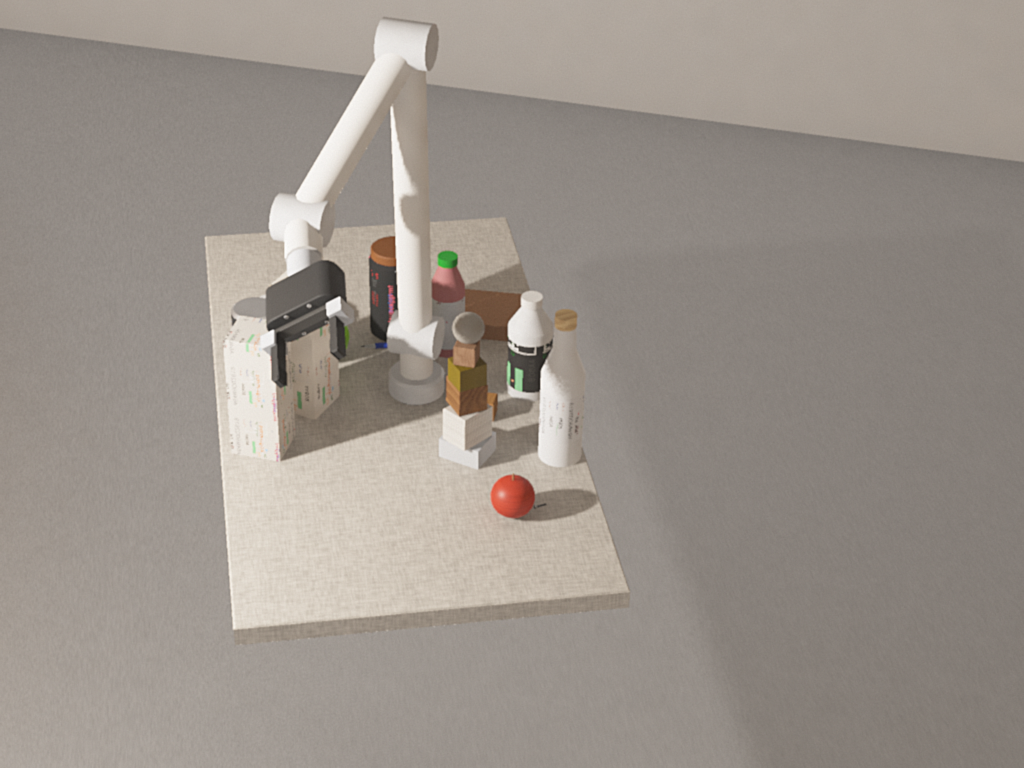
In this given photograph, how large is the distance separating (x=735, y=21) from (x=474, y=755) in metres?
2.381

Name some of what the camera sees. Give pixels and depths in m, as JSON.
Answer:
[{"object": "cube", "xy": [466, 354], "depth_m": 2.575}, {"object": "bottle", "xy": [528, 347], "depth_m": 2.747}]

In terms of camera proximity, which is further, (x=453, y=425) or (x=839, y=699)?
(x=839, y=699)

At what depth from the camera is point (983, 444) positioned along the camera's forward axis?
3869 mm

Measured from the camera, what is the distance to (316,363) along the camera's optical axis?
8.872 feet

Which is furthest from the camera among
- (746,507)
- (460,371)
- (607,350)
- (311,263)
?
(607,350)

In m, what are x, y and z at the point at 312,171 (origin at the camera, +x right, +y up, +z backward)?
(-0.255, 0.272, -2.462)

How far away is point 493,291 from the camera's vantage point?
2.996 metres

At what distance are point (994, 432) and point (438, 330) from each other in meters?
1.595

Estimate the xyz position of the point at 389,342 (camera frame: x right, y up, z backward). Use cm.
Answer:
(-17.4, 5.9, -274.2)

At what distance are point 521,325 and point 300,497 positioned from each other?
0.405 metres

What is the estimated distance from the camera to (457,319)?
2.562 meters

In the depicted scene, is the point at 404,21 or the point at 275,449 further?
the point at 275,449

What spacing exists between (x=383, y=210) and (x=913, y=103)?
1.377 metres

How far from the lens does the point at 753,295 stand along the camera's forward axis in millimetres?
4317

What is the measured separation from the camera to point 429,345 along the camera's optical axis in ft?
8.948

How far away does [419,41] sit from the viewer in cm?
244.0

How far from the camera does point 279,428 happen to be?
2.641m
